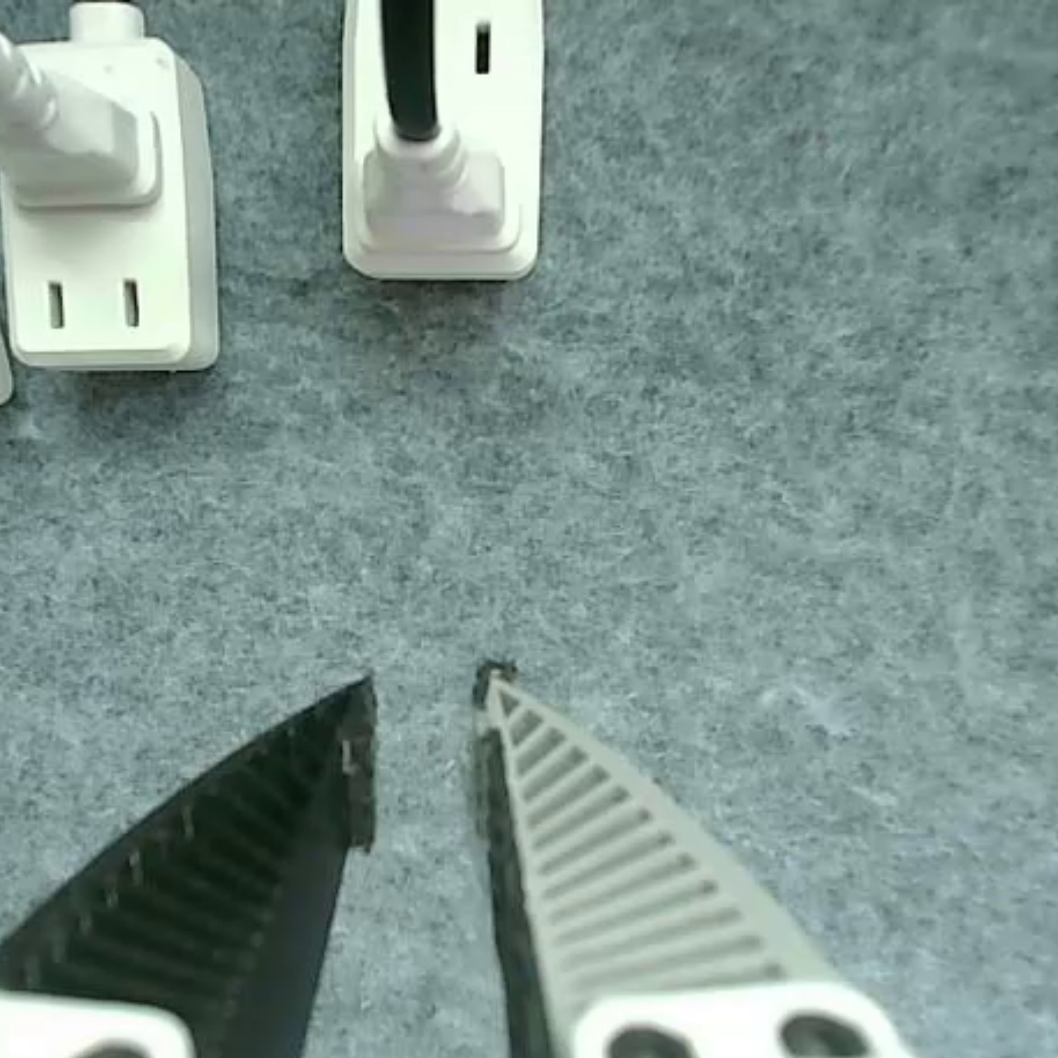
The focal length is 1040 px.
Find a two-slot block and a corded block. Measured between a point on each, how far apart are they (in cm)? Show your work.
Two-slot block: pixel (126, 255), depth ≈ 15.9 cm
Corded block: pixel (478, 105), depth ≈ 14.9 cm
Offset in the image plane ≈ 5.6 cm
Depth offset = 15.9 − 14.9 = 1.0 cm
Total distance = √(offset in the image plane² + depth offset²) = √(5.6² + 1.0²) = 5.7 cm
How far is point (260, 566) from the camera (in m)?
0.19
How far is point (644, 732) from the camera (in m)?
0.18
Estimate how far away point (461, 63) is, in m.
0.15
